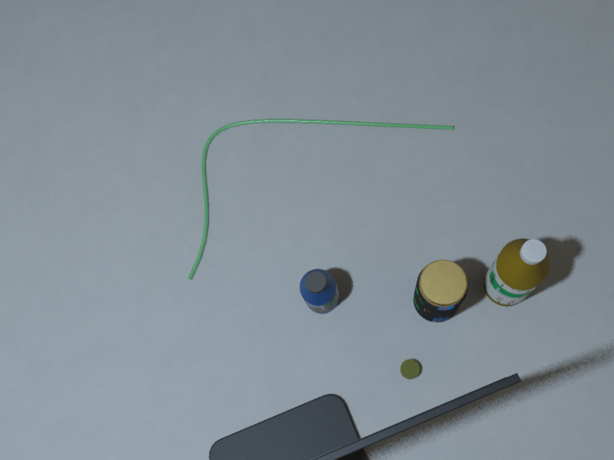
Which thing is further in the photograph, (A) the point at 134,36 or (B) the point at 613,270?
(A) the point at 134,36

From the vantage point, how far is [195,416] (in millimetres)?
1064

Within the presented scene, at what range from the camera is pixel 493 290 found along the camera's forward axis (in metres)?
1.017

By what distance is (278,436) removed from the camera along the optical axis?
103.3 centimetres

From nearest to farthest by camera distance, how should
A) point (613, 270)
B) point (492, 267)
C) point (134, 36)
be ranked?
point (492, 267), point (613, 270), point (134, 36)

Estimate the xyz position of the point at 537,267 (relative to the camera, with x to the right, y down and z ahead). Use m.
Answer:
(0.298, 0.049, 0.896)

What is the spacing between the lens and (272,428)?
3.402 feet

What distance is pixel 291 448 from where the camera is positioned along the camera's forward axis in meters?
1.026

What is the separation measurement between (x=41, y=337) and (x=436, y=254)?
64.9cm

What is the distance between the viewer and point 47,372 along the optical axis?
1.107m

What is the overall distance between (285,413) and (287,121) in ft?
1.580

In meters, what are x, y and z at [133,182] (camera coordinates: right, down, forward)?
(-0.297, -0.082, 1.186)

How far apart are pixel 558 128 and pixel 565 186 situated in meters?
0.101

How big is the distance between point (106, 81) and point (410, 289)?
25.81 inches

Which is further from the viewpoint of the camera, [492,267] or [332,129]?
[332,129]

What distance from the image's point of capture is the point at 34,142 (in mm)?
1227

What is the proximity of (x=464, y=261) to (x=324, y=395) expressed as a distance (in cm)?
30.2

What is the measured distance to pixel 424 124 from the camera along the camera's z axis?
1155mm

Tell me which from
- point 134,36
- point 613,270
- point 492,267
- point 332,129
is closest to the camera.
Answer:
point 492,267

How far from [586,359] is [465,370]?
178 millimetres

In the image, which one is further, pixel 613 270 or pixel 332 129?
pixel 332 129

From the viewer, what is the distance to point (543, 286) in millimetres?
1065

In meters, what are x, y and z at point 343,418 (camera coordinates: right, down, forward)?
(0.054, 0.281, 1.030)
